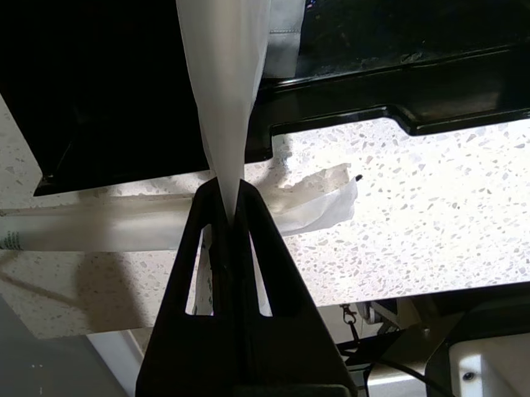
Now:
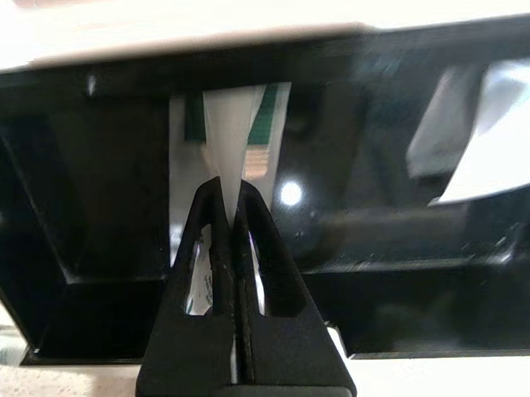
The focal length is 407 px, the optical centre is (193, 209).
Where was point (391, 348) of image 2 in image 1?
[462, 114]
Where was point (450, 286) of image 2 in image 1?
[520, 60]
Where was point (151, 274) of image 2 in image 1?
[171, 101]
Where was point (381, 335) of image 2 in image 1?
[448, 107]
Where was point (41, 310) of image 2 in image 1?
[50, 134]
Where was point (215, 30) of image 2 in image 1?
out of view
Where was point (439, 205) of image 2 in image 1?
out of view
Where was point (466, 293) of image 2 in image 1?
out of view
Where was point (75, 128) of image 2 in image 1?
out of view
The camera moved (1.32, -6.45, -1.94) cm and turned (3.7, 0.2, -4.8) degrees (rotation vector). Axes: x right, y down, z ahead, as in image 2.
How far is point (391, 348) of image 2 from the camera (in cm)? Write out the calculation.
Same point in image 1: (462, 114)
Lens distortion: small
Without the rotation = (462, 114) rotated by (-3.7, -0.2, 4.8) degrees = (463, 164)
Disparity in y = 164 - 348 = -184 px
Pixels from centre = 164 - 209 = -45 px
Depth = (focal length * move down - pixels from centre * move ahead) / disparity = (407 * (-6.45) - (-45) * (-1.94)) / (-184) = (-2625.15 - 87.3) / (-184) = -2712.45 / (-184) = 14.7 cm
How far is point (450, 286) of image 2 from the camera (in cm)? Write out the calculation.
Same point in image 1: (520, 60)
Lens distortion: small
Without the rotation = (520, 60) rotated by (-3.7, -0.2, 4.8) degrees = (521, 116)
Disparity in y = 116 - 286 = -170 px
Pixels from centre = 116 - 209 = -93 px
Depth = (focal length * move down - pixels from centre * move ahead) / disparity = (407 * (-6.45) - (-93) * (-1.94)) / (-170) = (-2625.15 - 180.42) / (-170) = -2805.57 / (-170) = 16.5 cm
